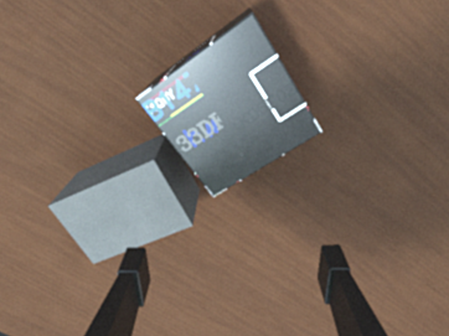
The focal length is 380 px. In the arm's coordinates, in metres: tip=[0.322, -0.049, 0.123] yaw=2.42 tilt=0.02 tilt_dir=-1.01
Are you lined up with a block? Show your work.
Block: at (128, 200)
Spot straight below the gripper: (235, 152)
Error right in the picture ≈ -0.059 m
Error up in the picture ≈ -0.010 m
Picture right, in the arm's axes = (cos(yaw), sin(yaw)) = (cos(2.42), sin(2.42)) = (-0.751, 0.661)
Picture up, in the arm's axes = (-sin(yaw), cos(yaw)) = (-0.661, -0.751)
Move = error right × picture right + error up × picture up = -0.059 × (-0.751, 0.661) + (-0.010) × (-0.661, -0.751) = (0.051, -0.031) m
Target = tip + move = (0.322, -0.049) + (0.051, -0.031) = (0.373, -0.080) m
Distance to move = √(0.051² + (-0.031)²) = 0.060 m
Lined up (within 0.02 m)? 0.060 ≥ 0.02, so no
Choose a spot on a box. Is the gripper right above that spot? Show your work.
Box: at (230, 105)
Spot straight below the gripper: (235, 152)
Error right in the picture ≈ -0.002 m
Error up in the picture ≈ 0.043 m
Picture right, in the arm's axes = (cos(yaw), sin(yaw)) = (cos(2.42), sin(2.42)) = (-0.751, 0.661)
Picture up, in the arm's axes = (-sin(yaw), cos(yaw)) = (-0.661, -0.751)
Move = error right × picture right + error up × picture up = -0.002 × (-0.751, 0.661) + 0.043 × (-0.661, -0.751) = (-0.027, -0.034) m
Target = tip + move = (0.322, -0.049) + (-0.027, -0.034) = (0.295, -0.083) m
Distance to move = √((-0.027)² + (-0.034)²) = 0.043 m
Lined up (within 0.02 m)? 0.043 ≥ 0.02, so no
